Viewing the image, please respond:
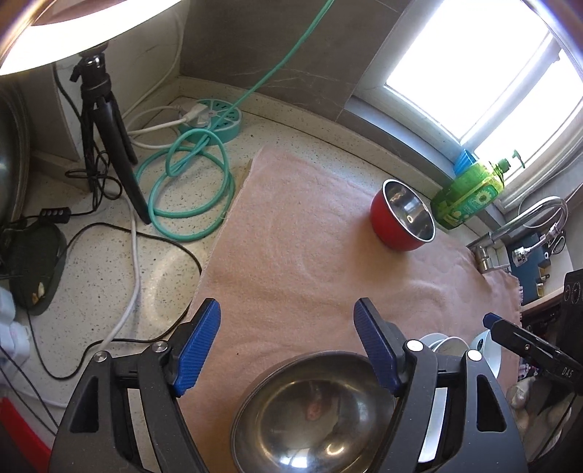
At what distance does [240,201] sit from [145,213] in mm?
120

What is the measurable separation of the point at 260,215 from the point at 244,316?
0.12 meters

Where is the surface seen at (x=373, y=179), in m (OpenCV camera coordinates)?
(0.181, -0.130, 0.438)

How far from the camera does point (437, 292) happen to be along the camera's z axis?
0.31m

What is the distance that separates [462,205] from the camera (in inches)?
15.38

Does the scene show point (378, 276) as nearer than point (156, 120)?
Yes

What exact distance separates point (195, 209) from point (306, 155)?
23.4 centimetres

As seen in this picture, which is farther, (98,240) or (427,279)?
(427,279)

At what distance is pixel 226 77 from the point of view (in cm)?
35.1

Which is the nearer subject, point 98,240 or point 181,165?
point 98,240

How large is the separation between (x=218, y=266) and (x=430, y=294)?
0.32m

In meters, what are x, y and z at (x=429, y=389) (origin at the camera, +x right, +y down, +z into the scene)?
(0.043, 0.045, 0.047)

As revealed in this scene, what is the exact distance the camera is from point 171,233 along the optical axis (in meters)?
0.24

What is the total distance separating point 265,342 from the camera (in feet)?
0.67

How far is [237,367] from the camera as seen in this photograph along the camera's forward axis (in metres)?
0.18

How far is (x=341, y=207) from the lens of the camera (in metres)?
0.32

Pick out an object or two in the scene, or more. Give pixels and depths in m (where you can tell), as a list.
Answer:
- pink towel [310, 262]: 0.258 m
- tripod [106, 120]
- large steel bowl [313, 411]

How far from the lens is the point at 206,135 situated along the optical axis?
0.999ft
